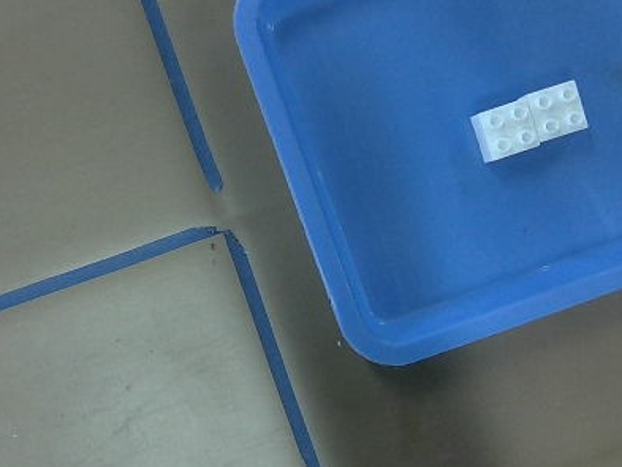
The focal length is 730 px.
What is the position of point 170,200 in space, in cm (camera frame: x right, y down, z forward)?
(-9.5, -2.3, 49.2)

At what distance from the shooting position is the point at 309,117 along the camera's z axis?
1.622ft

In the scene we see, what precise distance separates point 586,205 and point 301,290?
0.200 m

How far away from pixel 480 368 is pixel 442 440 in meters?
0.056

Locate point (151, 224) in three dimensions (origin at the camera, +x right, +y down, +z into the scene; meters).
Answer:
(-0.108, -0.006, 0.492)

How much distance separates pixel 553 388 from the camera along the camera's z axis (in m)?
0.509

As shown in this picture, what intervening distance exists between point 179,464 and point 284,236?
173 millimetres

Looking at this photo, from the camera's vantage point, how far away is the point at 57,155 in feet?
1.598

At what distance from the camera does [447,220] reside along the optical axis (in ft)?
1.647

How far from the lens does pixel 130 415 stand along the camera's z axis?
49.4 cm

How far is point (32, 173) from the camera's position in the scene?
0.486m

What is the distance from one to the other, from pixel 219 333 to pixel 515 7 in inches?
11.57

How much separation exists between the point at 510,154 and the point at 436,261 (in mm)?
85

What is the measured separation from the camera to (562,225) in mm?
507

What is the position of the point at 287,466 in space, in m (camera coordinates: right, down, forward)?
(-0.016, 0.160, 0.501)

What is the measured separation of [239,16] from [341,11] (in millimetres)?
74

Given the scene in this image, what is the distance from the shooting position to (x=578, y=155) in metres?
0.506

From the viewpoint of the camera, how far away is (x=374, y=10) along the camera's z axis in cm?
49.4
